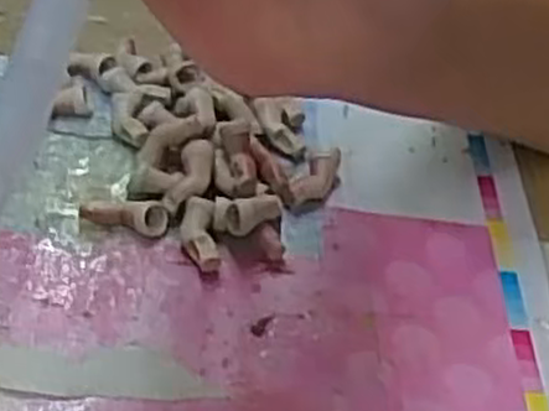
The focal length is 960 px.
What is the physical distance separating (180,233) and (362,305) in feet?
0.166

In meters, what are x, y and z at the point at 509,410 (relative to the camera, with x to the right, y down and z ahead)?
(0.055, 0.048, 0.228)

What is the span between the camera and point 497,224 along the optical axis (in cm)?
27.4

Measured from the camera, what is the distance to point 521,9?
0.226m

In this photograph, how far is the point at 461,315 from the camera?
249 mm

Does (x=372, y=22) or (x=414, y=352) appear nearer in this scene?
(x=372, y=22)

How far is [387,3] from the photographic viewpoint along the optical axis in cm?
15.9

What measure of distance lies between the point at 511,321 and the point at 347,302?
42 millimetres

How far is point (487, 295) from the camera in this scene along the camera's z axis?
0.254m

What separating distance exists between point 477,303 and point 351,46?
0.105 m

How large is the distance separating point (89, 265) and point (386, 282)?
0.077m

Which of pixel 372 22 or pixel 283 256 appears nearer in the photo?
pixel 372 22

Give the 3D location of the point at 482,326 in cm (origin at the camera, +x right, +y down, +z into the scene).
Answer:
(5.2, 3.1, 24.7)

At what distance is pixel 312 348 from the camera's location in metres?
0.232

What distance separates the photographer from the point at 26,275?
0.775 ft

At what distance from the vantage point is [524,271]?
0.262m

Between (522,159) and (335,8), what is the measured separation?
0.152m

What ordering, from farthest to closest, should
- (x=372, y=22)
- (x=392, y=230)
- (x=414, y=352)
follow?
(x=392, y=230) > (x=414, y=352) > (x=372, y=22)

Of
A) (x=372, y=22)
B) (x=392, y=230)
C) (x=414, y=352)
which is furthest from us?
(x=392, y=230)

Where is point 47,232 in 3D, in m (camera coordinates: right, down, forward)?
(-0.059, 0.007, 0.248)

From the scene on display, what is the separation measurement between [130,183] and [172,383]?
66 mm

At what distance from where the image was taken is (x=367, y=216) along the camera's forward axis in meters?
0.268
